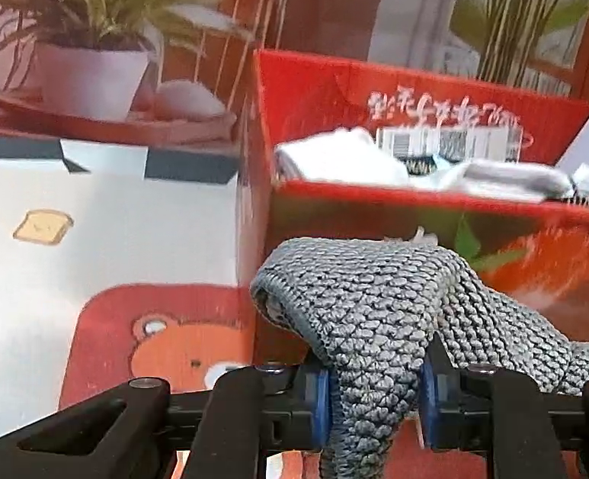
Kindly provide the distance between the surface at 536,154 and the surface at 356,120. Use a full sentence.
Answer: A straight line from the surface at 536,154 to the surface at 356,120 would be 15.5cm long.
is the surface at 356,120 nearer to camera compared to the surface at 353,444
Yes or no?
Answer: No.
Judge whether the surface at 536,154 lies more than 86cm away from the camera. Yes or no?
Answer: No.
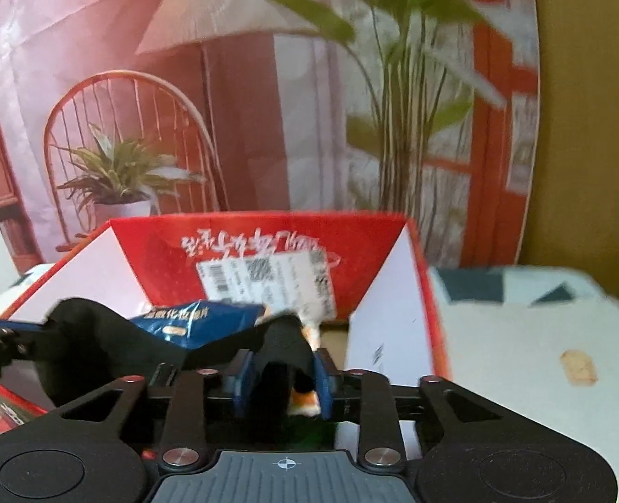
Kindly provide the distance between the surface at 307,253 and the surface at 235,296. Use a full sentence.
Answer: A straight line from the surface at 307,253 to the surface at 235,296 would be 9.2cm long.
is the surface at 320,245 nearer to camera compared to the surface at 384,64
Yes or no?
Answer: Yes.
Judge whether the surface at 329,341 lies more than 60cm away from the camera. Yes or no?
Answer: No.
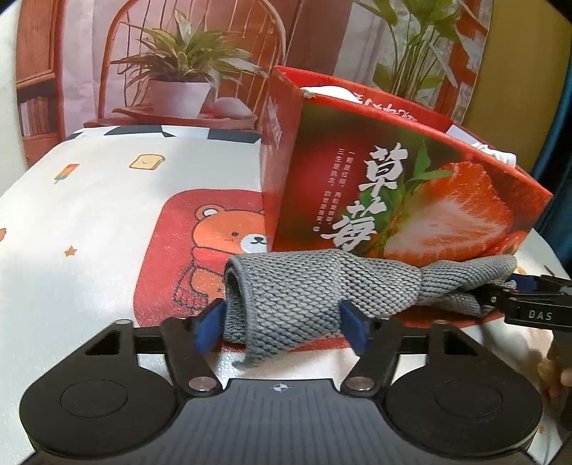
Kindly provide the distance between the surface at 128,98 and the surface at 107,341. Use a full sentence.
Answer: A straight line from the surface at 128,98 to the surface at 107,341 would be 58.2cm long.
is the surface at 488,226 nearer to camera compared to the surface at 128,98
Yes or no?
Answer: Yes.
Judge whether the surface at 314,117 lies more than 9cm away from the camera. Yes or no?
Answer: Yes.
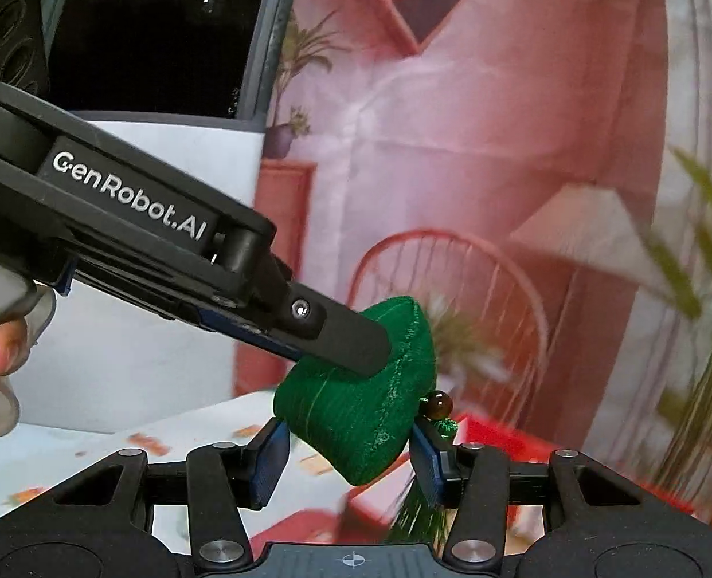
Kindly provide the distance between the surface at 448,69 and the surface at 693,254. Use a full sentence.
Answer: A straight line from the surface at 448,69 to the surface at 693,254 would be 53.4cm long.
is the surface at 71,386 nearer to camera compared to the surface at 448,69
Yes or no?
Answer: No.
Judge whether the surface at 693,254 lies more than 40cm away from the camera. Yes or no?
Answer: Yes.
